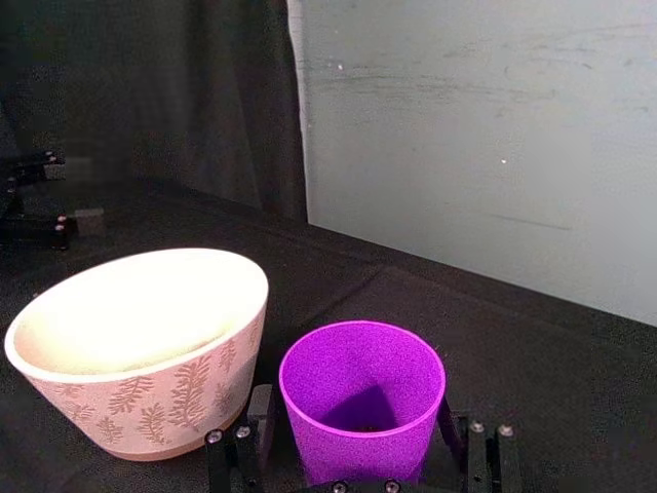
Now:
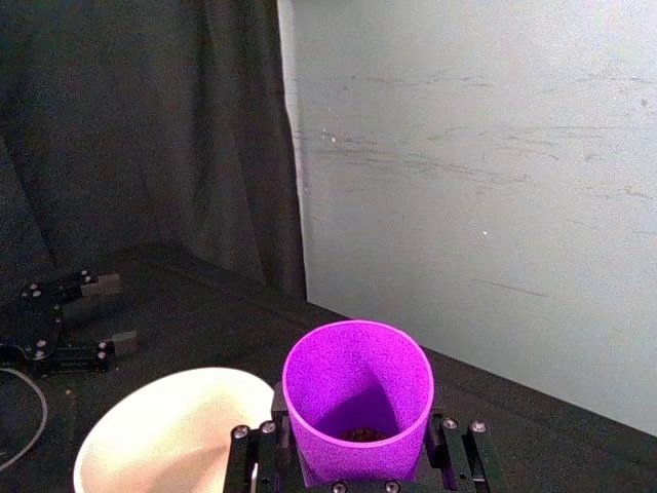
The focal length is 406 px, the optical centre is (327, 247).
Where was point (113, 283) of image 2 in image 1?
[83, 169]
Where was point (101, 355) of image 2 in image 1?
[58, 228]
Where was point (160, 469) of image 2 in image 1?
[125, 363]
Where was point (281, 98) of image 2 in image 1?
[285, 19]
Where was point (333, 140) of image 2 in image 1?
[339, 67]
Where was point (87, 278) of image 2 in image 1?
[52, 159]
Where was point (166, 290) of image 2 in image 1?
[155, 214]
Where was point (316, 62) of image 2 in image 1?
out of view
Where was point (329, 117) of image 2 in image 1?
[335, 41]
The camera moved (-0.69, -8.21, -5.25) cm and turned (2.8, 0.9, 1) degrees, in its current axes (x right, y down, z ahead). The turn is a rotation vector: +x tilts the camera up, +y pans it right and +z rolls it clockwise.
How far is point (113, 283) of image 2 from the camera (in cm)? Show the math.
Same point in image 1: (83, 169)
Lens distortion: small
With the camera's turn undone = (83, 169) rotated by (-2.8, -0.9, -1) degrees = (75, 193)
Parallax in y = 193 − 283 = -90 px
Pixels from centre = 193 − 247 = -54 px
Depth = (focal length × move down − pixels from centre × move ahead) / parallax = (406 × (-8.21) − (-54) × (-5.25)) / (-90) = (-3333.26 − 283.5) / (-90) = -3616.76 / (-90) = 40.2 cm
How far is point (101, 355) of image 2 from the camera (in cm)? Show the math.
Same point in image 1: (58, 228)
Lens distortion: small
With the camera's turn undone = (58, 228) rotated by (-2.8, -0.9, -1) degrees = (49, 253)
Parallax in y = 253 − 355 = -102 px
Pixels from centre = 253 − 247 = 6 px
Depth = (focal length × move down − pixels from centre × move ahead) / parallax = (406 × (-8.21) − 6 × (-5.25)) / (-102) = (-3333.26 − (-31.5)) / (-102) = -3301.76 / (-102) = 32.4 cm
